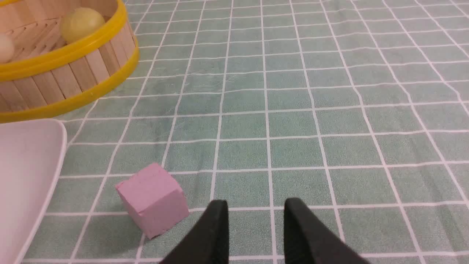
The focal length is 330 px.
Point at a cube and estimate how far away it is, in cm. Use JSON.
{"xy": [151, 200], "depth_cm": 22.9}
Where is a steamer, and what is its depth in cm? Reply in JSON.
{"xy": [66, 80], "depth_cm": 35.7}
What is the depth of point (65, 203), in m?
0.278
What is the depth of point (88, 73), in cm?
37.0
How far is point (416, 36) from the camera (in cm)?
43.7
